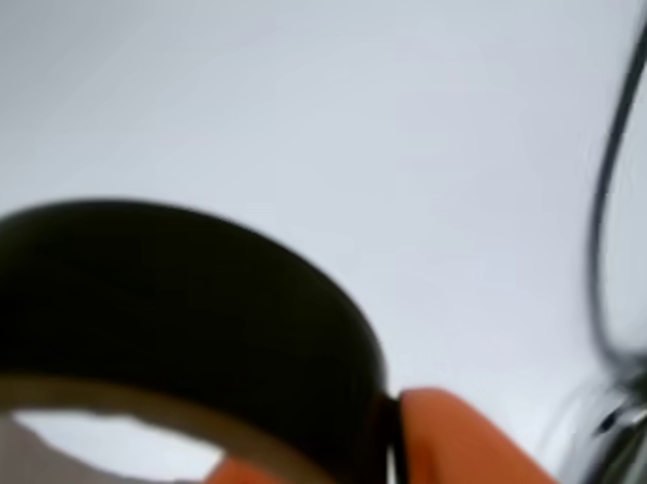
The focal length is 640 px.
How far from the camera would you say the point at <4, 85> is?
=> 0.178 m.
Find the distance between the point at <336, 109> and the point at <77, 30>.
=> 0.080 m.
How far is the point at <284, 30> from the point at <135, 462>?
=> 0.159 m.
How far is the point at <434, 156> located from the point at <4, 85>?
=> 0.140 m.
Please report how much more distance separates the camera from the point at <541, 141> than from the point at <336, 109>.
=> 0.045 m.
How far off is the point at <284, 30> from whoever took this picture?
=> 0.201 m.
